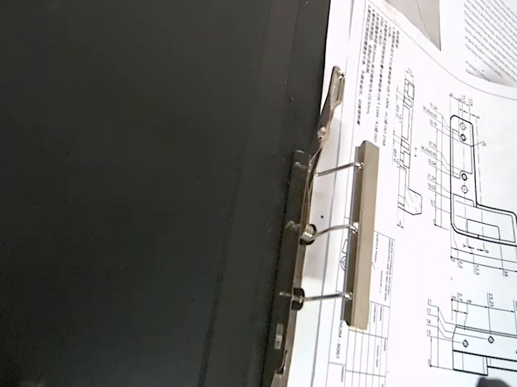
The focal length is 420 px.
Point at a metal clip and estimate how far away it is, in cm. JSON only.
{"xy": [362, 231], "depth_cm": 16.3}
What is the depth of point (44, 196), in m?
0.113
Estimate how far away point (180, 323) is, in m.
0.132
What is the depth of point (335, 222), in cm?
18.2
